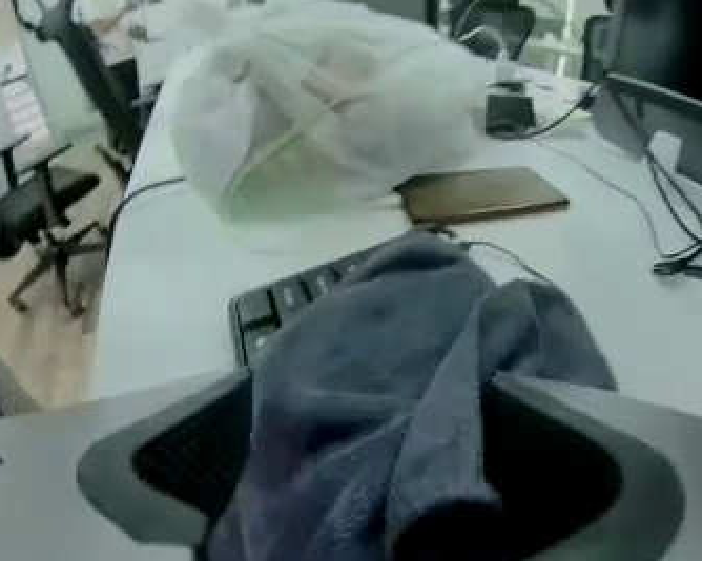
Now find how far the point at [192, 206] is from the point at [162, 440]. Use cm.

roughly 25.5 cm

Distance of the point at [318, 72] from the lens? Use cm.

roughly 22.0 cm

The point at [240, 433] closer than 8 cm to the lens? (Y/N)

N

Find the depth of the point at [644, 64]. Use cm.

roughly 17.1 cm

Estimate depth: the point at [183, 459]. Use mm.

roughly 79 mm

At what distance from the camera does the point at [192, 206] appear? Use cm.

roughly 27.8 cm

